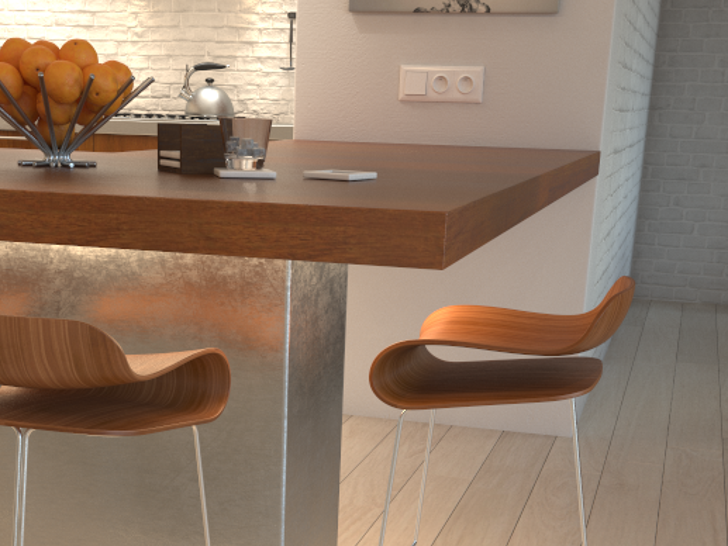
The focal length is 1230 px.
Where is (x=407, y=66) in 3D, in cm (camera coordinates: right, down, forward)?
(13, -64, 410)

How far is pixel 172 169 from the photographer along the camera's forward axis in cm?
223

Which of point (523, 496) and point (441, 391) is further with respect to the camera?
point (523, 496)

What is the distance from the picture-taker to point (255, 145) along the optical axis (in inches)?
83.6

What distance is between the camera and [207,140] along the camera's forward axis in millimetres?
2210

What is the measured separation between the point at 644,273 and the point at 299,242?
19.3ft

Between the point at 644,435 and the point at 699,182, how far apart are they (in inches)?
129

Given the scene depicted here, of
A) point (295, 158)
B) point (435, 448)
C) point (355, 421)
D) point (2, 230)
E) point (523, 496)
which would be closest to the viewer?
point (2, 230)

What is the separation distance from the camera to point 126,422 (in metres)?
1.73

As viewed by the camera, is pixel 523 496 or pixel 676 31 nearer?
pixel 523 496

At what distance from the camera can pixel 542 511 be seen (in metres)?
3.31

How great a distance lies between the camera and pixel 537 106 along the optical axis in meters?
4.02

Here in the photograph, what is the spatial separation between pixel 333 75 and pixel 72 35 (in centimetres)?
361

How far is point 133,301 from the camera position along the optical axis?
2.15m

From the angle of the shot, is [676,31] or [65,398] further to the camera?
[676,31]

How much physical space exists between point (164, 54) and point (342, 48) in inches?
129

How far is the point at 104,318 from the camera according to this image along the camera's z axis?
217 centimetres

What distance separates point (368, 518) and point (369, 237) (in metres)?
1.71

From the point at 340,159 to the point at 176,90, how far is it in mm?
4503

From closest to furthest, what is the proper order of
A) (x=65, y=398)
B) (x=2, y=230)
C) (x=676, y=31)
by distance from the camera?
(x=2, y=230)
(x=65, y=398)
(x=676, y=31)

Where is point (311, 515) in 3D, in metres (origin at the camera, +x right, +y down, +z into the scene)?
(-0.10, 0.46, 2.31)

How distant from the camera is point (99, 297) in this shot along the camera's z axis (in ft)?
7.12

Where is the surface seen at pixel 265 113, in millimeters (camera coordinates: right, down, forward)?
(-555, -869, 7106)
